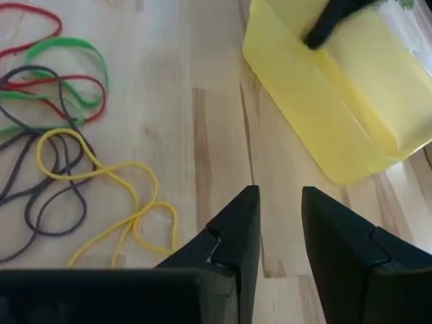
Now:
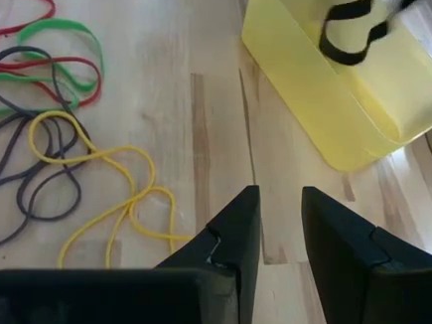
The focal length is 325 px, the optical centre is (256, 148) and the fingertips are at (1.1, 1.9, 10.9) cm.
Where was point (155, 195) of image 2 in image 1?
[158, 210]
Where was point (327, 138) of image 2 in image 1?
[325, 152]
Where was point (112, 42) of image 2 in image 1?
[117, 59]
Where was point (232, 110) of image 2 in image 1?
[233, 124]
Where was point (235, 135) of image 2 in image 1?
[236, 149]
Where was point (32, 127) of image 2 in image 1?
[39, 144]
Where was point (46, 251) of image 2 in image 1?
[52, 265]
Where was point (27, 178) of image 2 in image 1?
[34, 194]
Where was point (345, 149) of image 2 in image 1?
[343, 163]
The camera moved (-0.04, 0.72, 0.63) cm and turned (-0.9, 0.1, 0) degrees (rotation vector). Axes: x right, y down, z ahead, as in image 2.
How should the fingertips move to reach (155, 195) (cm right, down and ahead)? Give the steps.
Match in image 1: (158, 210)
Lens distortion: small
Corrected for the turn = (158, 210) rotated by (0.9, -0.1, 0) degrees = (158, 205)
Disparity in y = 205 - 195 = 10 px
Pixels from centre = 205 - 148 = 57 px
Depth = (focal length * move down - pixels from centre * move ahead) / disparity = (325 * 0.72 - 57 * 0.63) / 10 = (234 - 35.91) / 10 = 198.09 / 10 = 19.8 cm
Right of the camera = (x - centre x) * depth / focal length = (155 - 256) * 19.8 / 325 = -6.2 cm
Down from the camera = (y - centre y) * depth / focal length = (195 - 148) * 19.8 / 325 = 2.9 cm
From the fingertips = (right, down, depth) - fingertips = (-6.2, 2.9, 19.8) - (1.1, 1.9, 10.9) = (-7.3, 1.0, 8.9) cm
Between the fingers? no
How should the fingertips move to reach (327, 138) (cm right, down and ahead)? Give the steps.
Match in image 1: (325, 152)
Lens distortion: small
Corrected for the turn = (325, 152) rotated by (0.9, -0.1, 0) degrees = (324, 147)
Disparity in y = 147 - 138 = 9 px, too small to triangulate
Estimated depth ≈ 25.7 cm
Right of the camera = (x - centre x) * depth / focal length = (327 - 256) * 25.7 / 325 = 5.6 cm
Down from the camera = (y - centre y) * depth / focal length = (138 - 148) * 25.7 / 325 = -0.8 cm
From the fingertips = (right, down, depth) - fingertips = (5.6, -0.8, 25.7) - (1.1, 1.9, 10.9) = (4.5, -2.7, 14.8) cm
Between the fingers? no
